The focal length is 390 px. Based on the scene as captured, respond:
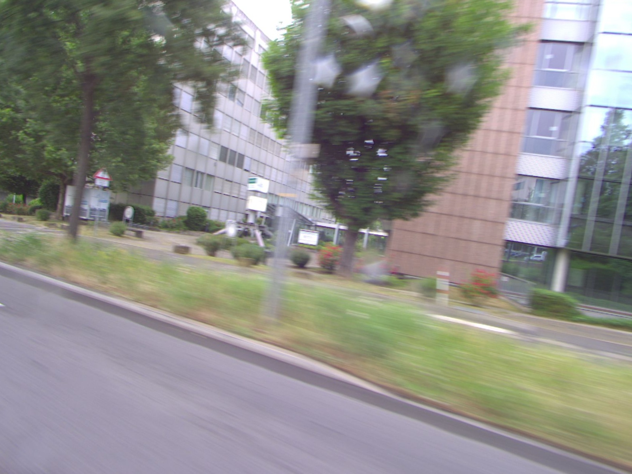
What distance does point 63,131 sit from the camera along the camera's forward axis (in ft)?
33.8

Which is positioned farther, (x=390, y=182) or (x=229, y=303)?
(x=390, y=182)

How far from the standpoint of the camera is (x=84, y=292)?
23.8ft

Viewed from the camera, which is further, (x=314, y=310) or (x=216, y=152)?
(x=216, y=152)

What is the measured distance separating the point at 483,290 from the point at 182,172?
31571 millimetres

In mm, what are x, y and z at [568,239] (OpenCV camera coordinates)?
(13272, 158, 20730)

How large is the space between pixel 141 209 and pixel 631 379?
34234 mm

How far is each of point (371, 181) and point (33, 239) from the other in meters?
10.7

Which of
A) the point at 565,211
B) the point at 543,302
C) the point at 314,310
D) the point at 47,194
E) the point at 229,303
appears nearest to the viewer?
the point at 314,310

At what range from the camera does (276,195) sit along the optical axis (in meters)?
55.2

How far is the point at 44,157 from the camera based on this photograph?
23.2 metres

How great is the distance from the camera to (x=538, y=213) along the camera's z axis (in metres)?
22.4

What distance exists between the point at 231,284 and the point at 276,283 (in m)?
1.32

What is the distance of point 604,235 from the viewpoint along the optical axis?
2046 centimetres

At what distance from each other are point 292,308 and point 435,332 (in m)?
2.17

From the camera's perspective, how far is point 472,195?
22.0 metres

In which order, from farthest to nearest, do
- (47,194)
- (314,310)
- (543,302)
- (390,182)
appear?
(47,194), (543,302), (390,182), (314,310)

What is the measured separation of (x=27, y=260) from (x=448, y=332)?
32.0ft

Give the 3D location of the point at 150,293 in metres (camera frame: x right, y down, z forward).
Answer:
(-2.99, 0.99, 6.98)

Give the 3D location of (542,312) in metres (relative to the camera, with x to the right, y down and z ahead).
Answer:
(9.40, 3.02, 16.26)

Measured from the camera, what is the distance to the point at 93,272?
845 centimetres

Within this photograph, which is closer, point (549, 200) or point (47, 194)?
point (549, 200)

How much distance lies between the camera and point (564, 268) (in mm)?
21517
